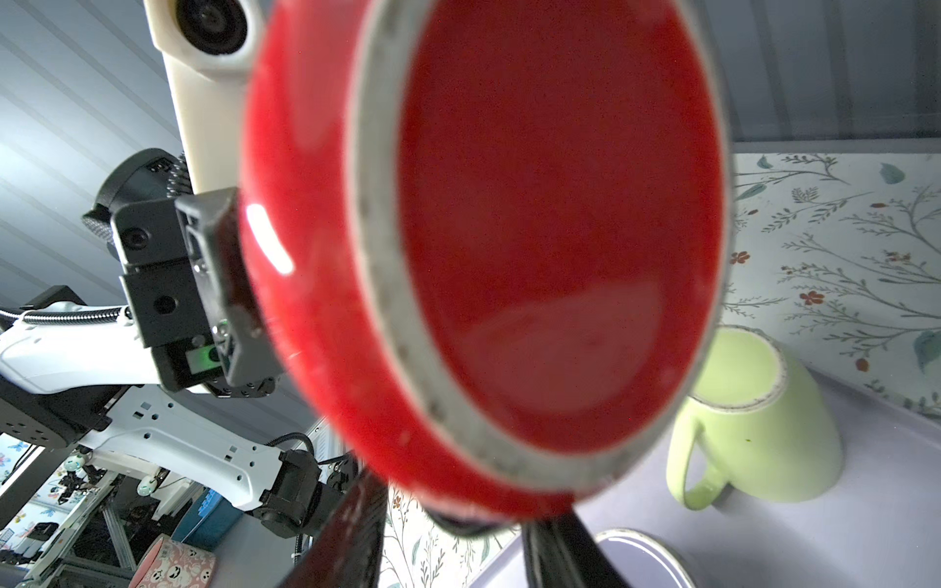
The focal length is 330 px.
What is the depth gap between the gripper fingertips and the mug @ (756, 419), along the approach direction only?

2.8 in

how far left-right is the mug @ (756, 419) relative to the hand

Right: 6.8 in

